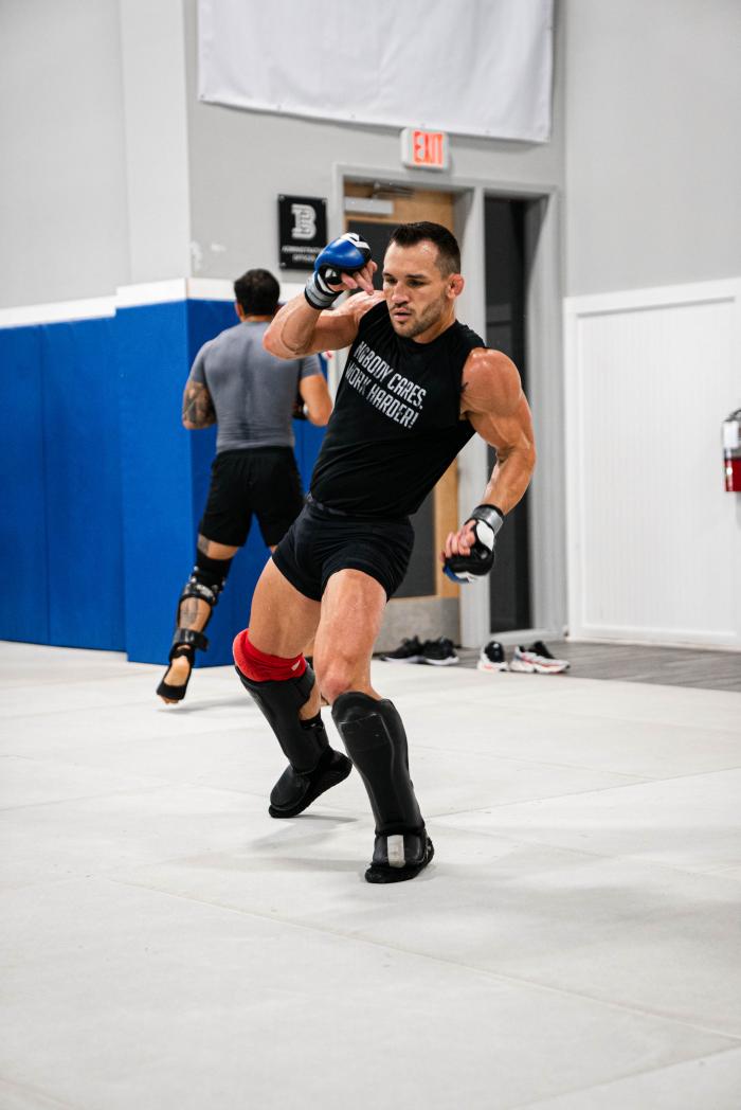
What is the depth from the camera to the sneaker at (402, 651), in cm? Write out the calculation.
Edge pixels: (382, 661), (418, 637)
Actual span across the view ≈ 27.2 cm
Span in the image = √((418 − 382)² + (661 − 637)²) = 43 px
Focal length ≈ 2950 px
Depth = focal length × actual span / span in the image = 2950 × 27.2 / 43 = 1866.0 cm
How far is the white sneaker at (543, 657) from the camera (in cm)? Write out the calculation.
Edge pixels: (509, 661), (569, 664)
Actual span across the view ≈ 34.9 cm
Span in the image = √((569 − 509)² + (664 − 661)²) = 60 px
Depth = focal length × actual span / span in the image = 2950 × 34.9 / 60 = 1715.9 cm
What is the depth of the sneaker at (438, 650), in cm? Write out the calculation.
Edge pixels: (418, 657), (459, 657)
Actual span across the view ≈ 25.3 cm
Span in the image = 459 − 418 = 41 px
Depth = focal length × actual span / span in the image = 2950 × 25.3 / 41 = 1820.4 cm
